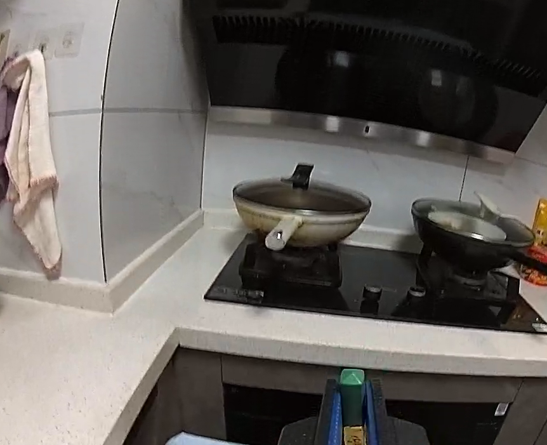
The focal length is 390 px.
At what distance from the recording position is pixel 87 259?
658 mm

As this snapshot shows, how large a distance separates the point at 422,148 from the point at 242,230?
1.942 feet

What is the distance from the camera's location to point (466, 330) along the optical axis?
2.234ft

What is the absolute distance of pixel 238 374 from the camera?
67.4cm

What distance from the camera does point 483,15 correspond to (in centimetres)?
65.4

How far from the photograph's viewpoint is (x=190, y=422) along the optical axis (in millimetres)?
727

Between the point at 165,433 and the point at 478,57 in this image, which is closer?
the point at 165,433

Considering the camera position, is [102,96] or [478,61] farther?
[478,61]

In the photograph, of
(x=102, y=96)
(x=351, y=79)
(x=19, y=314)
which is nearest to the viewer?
(x=102, y=96)

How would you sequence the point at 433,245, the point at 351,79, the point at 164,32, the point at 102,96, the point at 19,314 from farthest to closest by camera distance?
the point at 351,79 > the point at 433,245 > the point at 164,32 > the point at 19,314 > the point at 102,96

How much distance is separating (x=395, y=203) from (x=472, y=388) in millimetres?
636

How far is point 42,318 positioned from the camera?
0.62 metres

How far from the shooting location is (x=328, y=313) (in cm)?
72.3

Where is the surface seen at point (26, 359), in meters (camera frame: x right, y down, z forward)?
(-0.408, 0.190, 0.507)

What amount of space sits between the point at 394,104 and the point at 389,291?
1.617 ft

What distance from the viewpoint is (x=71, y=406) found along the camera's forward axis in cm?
42.9

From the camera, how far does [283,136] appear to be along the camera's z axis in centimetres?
114.0

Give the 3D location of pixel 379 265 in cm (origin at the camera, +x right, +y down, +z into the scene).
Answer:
(27.2, 10.9, 97.7)

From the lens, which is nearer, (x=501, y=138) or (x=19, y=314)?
(x=19, y=314)

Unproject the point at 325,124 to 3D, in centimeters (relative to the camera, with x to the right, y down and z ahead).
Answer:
(13.5, -27.3, 105.1)

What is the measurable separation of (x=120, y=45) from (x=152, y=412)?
59.8 centimetres

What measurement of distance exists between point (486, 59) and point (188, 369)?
936 mm

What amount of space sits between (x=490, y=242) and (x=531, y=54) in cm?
44.5
